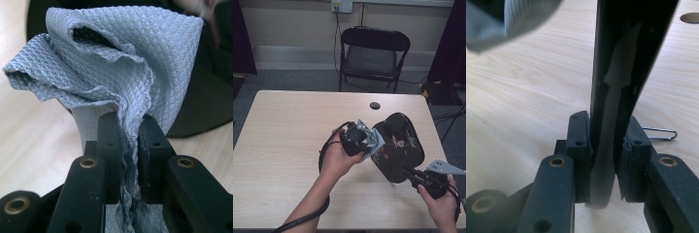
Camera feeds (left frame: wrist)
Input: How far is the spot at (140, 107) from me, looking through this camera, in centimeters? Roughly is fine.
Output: I'd say 10 centimeters.
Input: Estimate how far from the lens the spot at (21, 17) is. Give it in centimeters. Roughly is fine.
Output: The spot at (21, 17) sits about 31 centimeters away.
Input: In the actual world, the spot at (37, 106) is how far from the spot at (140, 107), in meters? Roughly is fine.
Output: That's roughly 0.19 meters.
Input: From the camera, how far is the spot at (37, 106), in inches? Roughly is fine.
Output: About 10 inches from the camera.
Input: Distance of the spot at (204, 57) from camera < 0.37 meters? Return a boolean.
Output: True
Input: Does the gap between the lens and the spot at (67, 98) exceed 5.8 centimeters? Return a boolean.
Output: True
